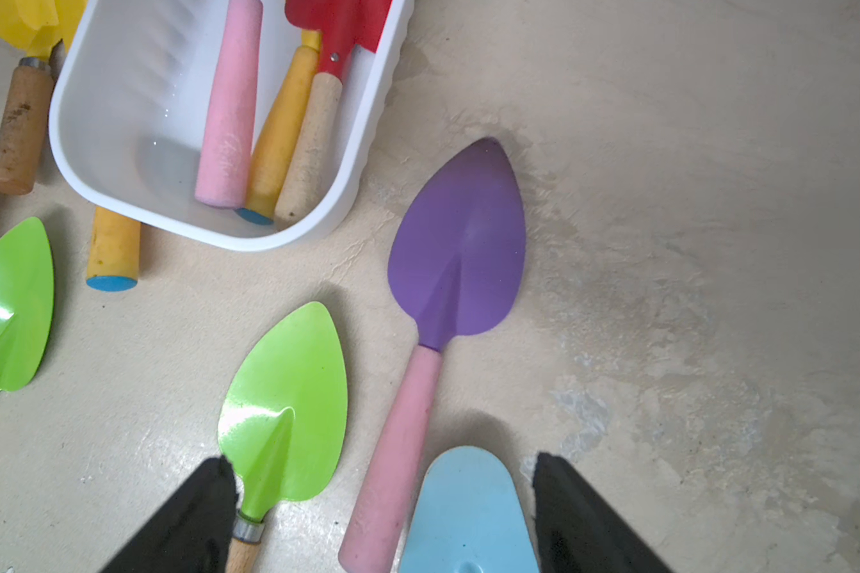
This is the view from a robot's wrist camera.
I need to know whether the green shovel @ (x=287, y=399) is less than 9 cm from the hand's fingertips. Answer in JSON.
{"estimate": false}
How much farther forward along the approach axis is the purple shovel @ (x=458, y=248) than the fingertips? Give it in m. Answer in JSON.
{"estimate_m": 0.157}
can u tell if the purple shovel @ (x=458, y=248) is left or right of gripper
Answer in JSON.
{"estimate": "right"}
